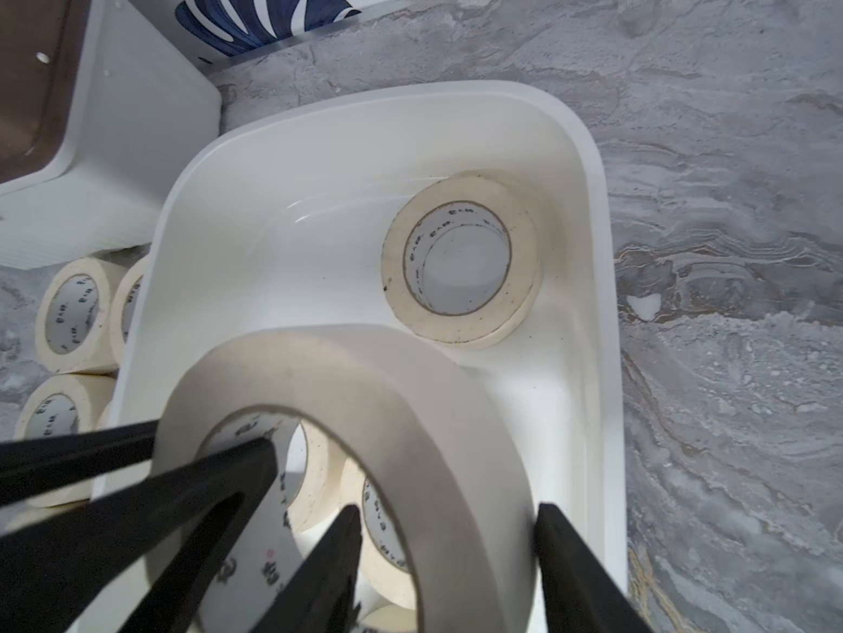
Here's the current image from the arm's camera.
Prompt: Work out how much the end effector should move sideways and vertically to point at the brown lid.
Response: Just 31.3 cm to the left and 14.3 cm up.

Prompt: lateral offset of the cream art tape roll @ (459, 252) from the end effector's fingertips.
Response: 0.4 cm to the right, more or less.

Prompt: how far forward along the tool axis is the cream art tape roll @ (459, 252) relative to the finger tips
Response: About 23.5 cm.

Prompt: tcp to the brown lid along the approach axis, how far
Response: Still 25.5 cm.

